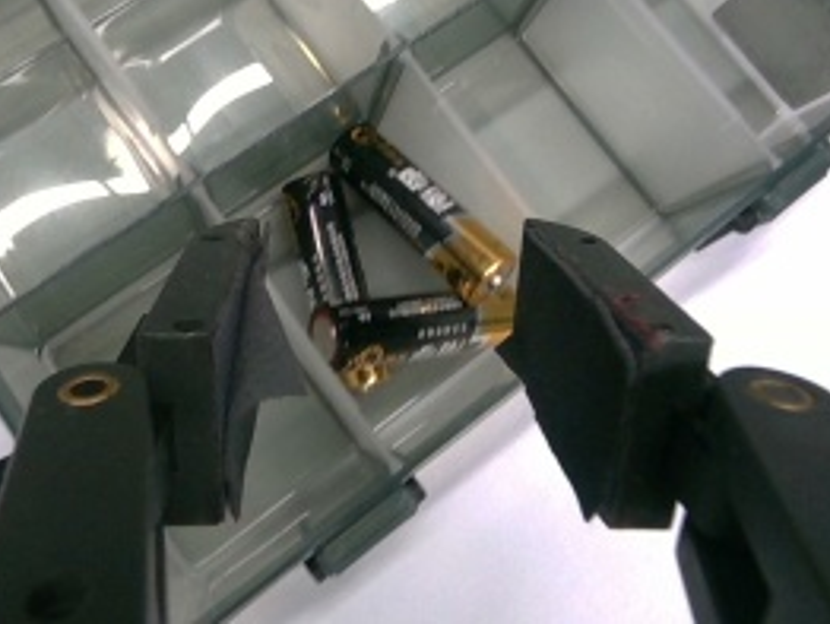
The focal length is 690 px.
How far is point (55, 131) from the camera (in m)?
0.167
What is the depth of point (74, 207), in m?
0.164
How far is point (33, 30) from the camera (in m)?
0.171
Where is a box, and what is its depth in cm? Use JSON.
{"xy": [68, 118], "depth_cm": 16.8}
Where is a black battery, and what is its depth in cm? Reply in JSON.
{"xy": [315, 194], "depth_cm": 15.5}
